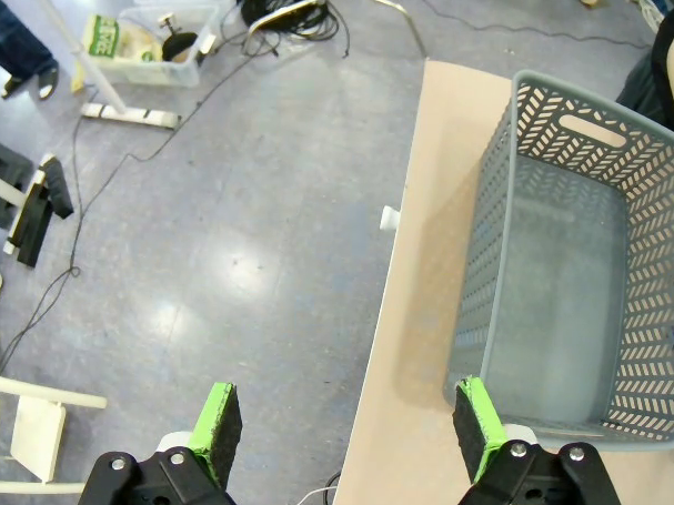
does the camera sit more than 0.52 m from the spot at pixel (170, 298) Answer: Yep.
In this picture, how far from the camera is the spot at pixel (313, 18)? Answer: 1.56 m.
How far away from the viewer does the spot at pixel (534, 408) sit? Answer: 0.35 m.
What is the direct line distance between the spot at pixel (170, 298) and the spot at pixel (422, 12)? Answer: 1.59 m.
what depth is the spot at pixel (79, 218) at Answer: 1.35 m.
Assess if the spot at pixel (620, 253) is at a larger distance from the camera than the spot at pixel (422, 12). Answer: Nope.
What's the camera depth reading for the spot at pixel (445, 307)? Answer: 0.38 m.
